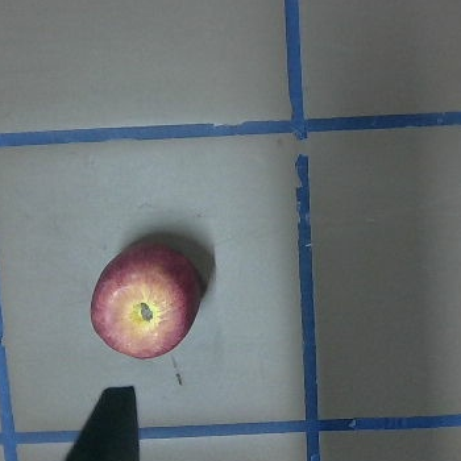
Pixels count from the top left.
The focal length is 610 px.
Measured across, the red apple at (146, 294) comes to 69 mm.
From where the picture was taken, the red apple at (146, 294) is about 407 mm away.
